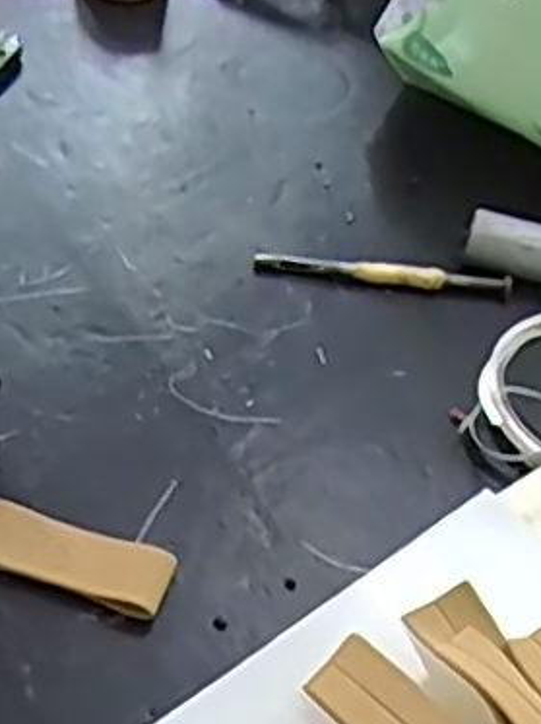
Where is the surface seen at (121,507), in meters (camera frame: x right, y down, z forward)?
(-0.047, 0.045, 0.349)

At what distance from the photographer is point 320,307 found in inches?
16.34

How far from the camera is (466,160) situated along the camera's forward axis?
1.562 feet

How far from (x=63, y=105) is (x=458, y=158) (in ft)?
0.54

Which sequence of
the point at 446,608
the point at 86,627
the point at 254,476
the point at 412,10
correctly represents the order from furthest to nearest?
the point at 412,10
the point at 254,476
the point at 86,627
the point at 446,608

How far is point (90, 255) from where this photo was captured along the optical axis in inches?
16.50

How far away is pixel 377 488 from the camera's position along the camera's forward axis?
363 millimetres

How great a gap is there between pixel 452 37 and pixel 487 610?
250 mm

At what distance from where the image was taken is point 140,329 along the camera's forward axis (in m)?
0.40

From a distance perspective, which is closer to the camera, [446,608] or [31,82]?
[446,608]

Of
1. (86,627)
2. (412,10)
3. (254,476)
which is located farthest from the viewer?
(412,10)

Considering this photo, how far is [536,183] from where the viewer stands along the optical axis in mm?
471

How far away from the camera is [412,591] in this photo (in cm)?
28.2

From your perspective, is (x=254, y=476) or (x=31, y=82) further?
(x=31, y=82)

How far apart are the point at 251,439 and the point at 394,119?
186 mm

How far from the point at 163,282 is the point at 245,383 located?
0.05m

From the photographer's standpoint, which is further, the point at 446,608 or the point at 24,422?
the point at 24,422

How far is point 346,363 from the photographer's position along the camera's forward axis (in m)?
0.40

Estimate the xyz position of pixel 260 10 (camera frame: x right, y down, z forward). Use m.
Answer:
(-0.005, -0.160, 0.537)

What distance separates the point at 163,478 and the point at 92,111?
0.618 ft

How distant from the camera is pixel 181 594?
1.077ft

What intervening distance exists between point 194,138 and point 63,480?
0.17 m

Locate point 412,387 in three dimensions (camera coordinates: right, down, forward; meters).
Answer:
(0.049, 0.009, 0.394)
